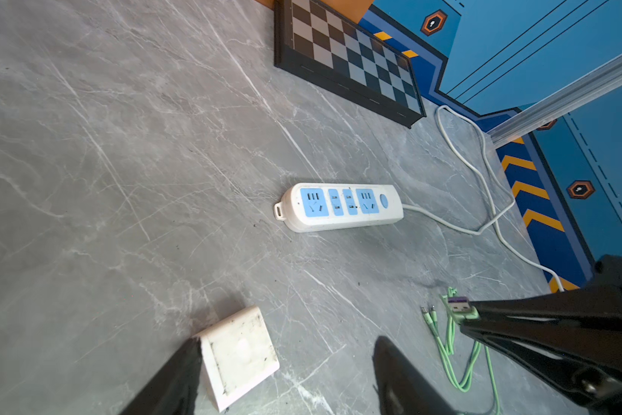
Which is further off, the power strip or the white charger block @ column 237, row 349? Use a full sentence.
In terms of distance to the camera, between the power strip and the white charger block @ column 237, row 349 the larger belongs to the power strip.

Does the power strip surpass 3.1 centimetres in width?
Yes.

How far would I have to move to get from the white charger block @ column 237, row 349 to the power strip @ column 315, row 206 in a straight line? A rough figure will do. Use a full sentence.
The 3D distance between the white charger block @ column 237, row 349 and the power strip @ column 315, row 206 comes to 16 centimetres.

